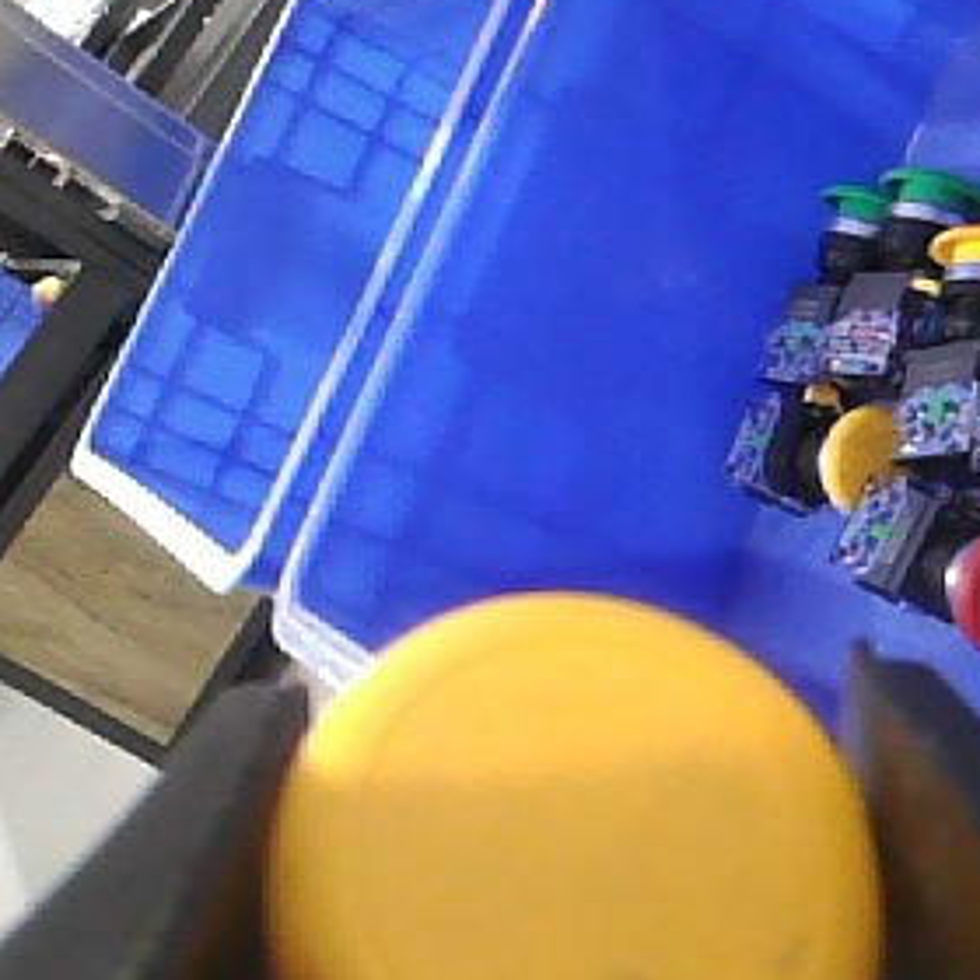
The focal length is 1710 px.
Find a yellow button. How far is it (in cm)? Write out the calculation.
Pixel: (575, 922)
Edge pixels: (267, 903), (876, 903)
Size in the image = 876 − 267 = 609 px
True size ≈ 3.4 cm
Depth = focal length × true size / size in the image = 1710 × 3.4 / 609 = 9.5 cm
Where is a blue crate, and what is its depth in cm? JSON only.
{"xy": [232, 386], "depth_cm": 103.8}
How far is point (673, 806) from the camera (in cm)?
9.8
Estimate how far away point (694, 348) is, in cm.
63.1
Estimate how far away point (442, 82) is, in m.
1.041
